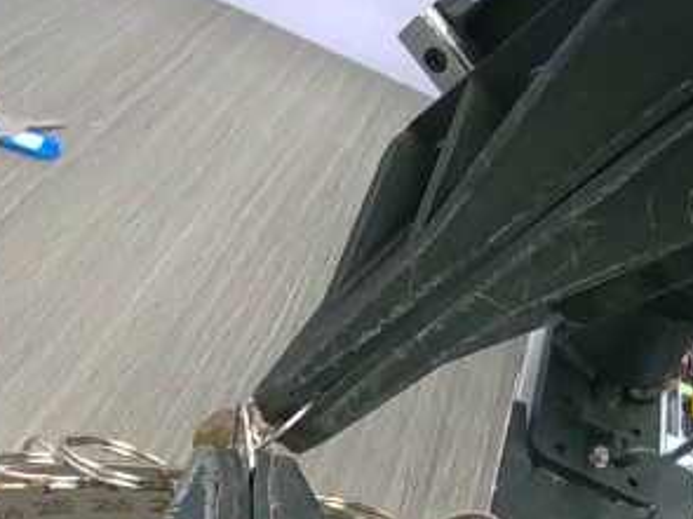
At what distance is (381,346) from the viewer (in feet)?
0.510

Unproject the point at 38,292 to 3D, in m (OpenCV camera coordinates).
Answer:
(-0.148, 0.016, 0.435)

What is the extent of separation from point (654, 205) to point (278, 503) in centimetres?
7.9

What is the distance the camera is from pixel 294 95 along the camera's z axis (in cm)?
68.2

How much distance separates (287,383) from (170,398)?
269 mm

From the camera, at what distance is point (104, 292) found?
1.480 ft

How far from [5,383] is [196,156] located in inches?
8.99

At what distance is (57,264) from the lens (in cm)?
45.4

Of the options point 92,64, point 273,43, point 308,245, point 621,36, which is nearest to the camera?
point 621,36

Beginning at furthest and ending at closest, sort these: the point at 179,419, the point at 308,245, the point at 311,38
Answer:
the point at 311,38 → the point at 308,245 → the point at 179,419

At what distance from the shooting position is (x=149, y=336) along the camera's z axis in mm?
438

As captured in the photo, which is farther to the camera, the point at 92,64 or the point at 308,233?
the point at 92,64

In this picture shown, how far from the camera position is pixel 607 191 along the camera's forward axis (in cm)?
15.2

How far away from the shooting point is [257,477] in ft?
0.416

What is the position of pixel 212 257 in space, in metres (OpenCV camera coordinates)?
(-0.073, -0.001, 0.502)

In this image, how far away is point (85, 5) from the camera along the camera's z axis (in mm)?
678

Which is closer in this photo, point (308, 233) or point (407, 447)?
point (407, 447)

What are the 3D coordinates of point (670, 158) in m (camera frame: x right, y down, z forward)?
(0.050, -0.015, 0.150)

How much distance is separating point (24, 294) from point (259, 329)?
0.385 feet

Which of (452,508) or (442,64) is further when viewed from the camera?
(452,508)

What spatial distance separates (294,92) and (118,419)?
1.161ft

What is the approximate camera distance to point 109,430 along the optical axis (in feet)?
1.263
